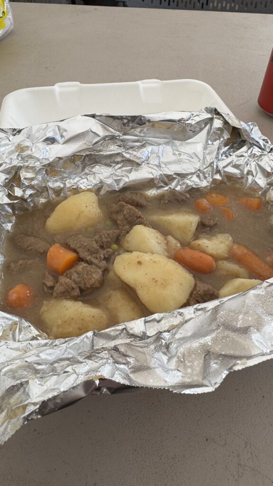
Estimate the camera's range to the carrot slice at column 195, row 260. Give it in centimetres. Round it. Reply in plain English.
In this image, the depth of the carrot slice at column 195, row 260 is roughly 41 cm.

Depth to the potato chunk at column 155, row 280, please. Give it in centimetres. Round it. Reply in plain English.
The potato chunk at column 155, row 280 has a depth from the camera of 38 cm.

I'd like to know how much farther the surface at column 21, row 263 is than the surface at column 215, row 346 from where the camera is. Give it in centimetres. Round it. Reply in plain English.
Along the optical axis, the surface at column 21, row 263 lies beyond the surface at column 215, row 346 by 9 cm.

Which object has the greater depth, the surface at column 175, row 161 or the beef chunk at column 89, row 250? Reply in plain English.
Of the surface at column 175, row 161 and the beef chunk at column 89, row 250, the more remote from the camera is the surface at column 175, row 161.

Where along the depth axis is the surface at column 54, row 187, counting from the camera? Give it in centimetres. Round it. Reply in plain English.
Seen from the camera, the surface at column 54, row 187 lies at a depth of 46 cm.

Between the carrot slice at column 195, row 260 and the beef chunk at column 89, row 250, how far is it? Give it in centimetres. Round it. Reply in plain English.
The actual distance between the beef chunk at column 89, row 250 and the carrot slice at column 195, row 260 is close to 8 cm.

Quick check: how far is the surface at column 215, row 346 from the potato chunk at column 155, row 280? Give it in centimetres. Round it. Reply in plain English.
The surface at column 215, row 346 and the potato chunk at column 155, row 280 are 7 cm apart.

